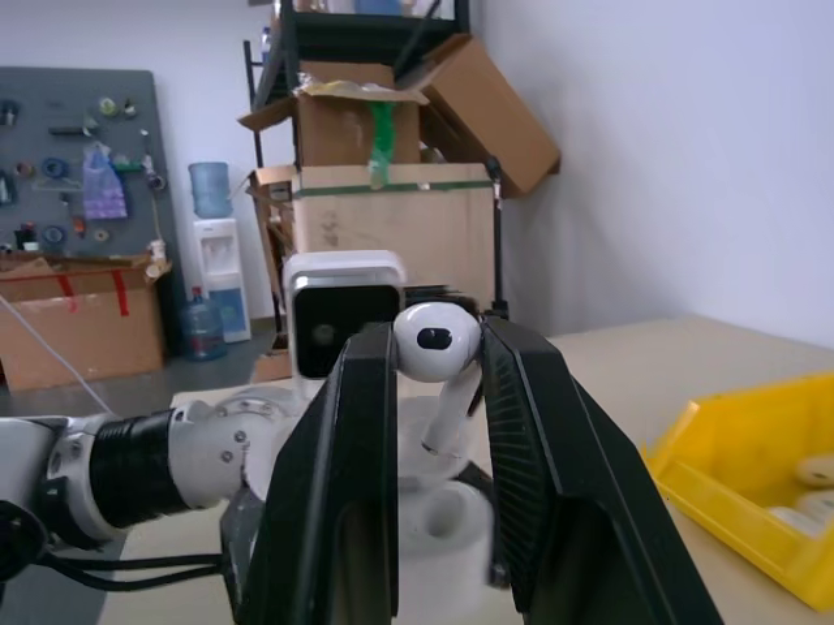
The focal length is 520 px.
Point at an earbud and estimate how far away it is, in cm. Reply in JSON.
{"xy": [438, 335], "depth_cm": 10.0}
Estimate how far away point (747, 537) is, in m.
0.316
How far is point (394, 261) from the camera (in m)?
0.197
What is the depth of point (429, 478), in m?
0.148
